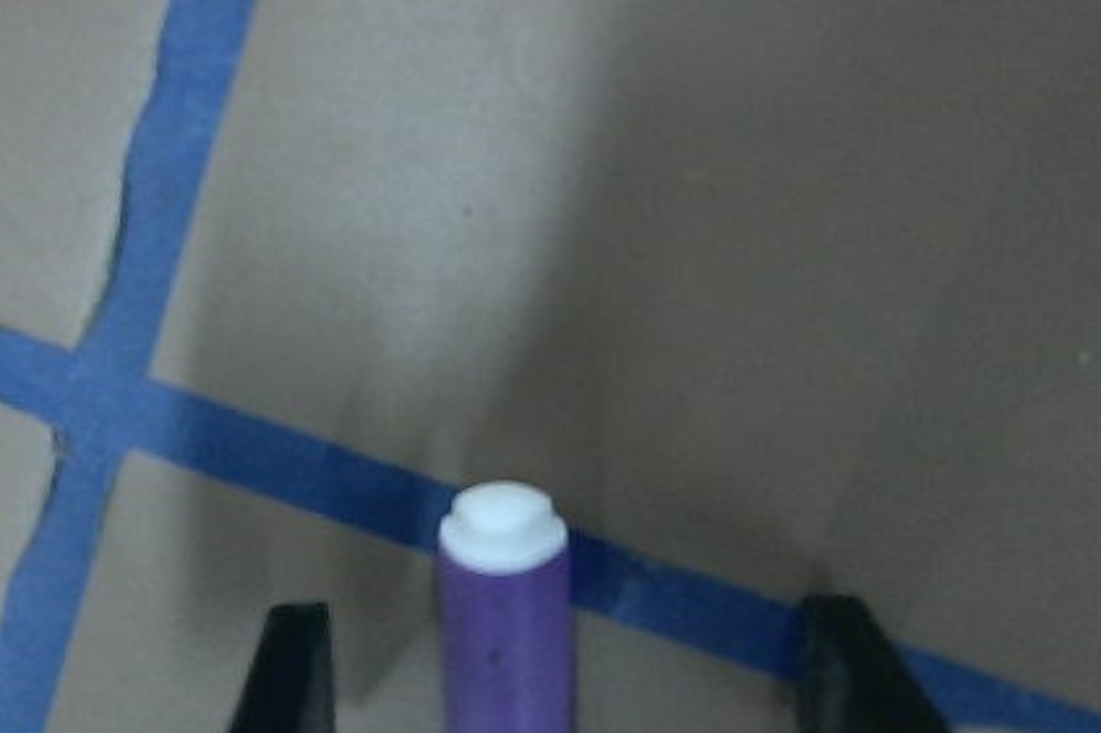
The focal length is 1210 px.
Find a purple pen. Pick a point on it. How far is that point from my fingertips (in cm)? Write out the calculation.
Where the fingertips would meet: at (562, 660), depth ≈ 16.0 cm
Purple pen: at (504, 562), depth ≈ 14.1 cm
Ahead = object depth − fingertip depth = 14.1 − 16.0 = -1.9 cm
Right of the fingertips ≈ -0.8 cm
Down from the fingertips ≈ -1.8 cm
Distance = √(ahead² + right² + down²) = √((-1.9)² + (-0.8)² + (-1.8)²) = 2.7 cm
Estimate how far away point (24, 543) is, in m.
0.159
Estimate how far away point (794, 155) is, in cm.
14.0
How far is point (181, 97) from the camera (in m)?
0.146
